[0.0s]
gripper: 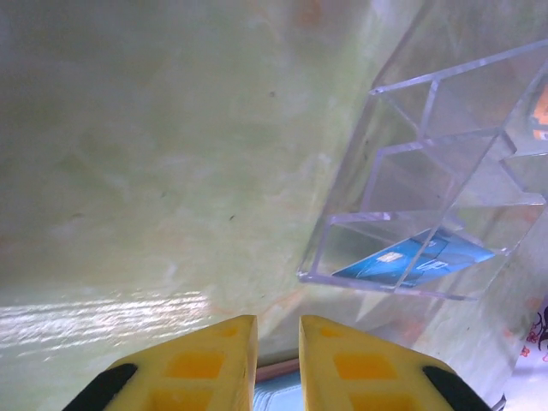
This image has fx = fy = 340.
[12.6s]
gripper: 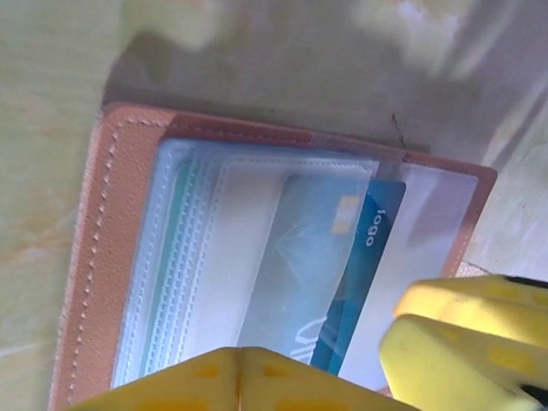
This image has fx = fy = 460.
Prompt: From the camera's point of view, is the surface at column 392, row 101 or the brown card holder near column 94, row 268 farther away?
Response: the surface at column 392, row 101

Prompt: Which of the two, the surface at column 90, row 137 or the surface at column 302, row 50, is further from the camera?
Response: the surface at column 302, row 50

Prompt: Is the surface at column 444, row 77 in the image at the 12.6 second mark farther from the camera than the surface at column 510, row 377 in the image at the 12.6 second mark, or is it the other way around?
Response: the surface at column 444, row 77 in the image at the 12.6 second mark

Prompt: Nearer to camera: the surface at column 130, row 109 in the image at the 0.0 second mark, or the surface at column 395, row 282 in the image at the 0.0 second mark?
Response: the surface at column 130, row 109 in the image at the 0.0 second mark

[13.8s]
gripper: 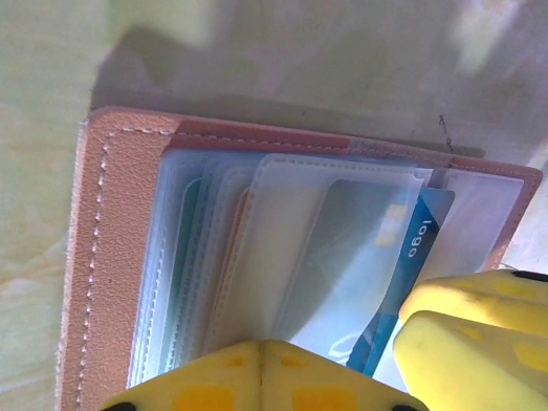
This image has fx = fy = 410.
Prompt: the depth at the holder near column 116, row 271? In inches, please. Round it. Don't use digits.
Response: three inches

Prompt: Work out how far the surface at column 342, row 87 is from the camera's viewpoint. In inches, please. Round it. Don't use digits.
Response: four inches

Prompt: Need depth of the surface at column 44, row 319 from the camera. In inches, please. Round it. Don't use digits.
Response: three inches

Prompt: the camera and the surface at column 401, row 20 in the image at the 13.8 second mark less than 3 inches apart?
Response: no

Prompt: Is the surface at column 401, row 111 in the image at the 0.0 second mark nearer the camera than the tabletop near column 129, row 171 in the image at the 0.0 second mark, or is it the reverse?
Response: the tabletop near column 129, row 171 in the image at the 0.0 second mark

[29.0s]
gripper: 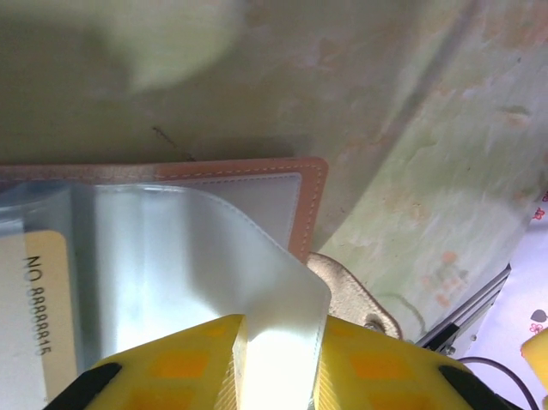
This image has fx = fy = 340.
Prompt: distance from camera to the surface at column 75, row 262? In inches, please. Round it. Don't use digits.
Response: three inches

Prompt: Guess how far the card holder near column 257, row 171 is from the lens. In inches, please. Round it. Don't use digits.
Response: four inches

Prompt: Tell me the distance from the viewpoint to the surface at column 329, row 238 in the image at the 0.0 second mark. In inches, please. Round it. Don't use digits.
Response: seven inches

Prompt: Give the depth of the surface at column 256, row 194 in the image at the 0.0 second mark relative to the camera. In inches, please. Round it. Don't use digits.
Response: five inches

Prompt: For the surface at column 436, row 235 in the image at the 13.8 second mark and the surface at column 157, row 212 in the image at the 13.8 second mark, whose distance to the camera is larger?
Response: the surface at column 436, row 235 in the image at the 13.8 second mark

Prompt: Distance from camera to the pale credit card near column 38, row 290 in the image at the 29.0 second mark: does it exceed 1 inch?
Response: yes

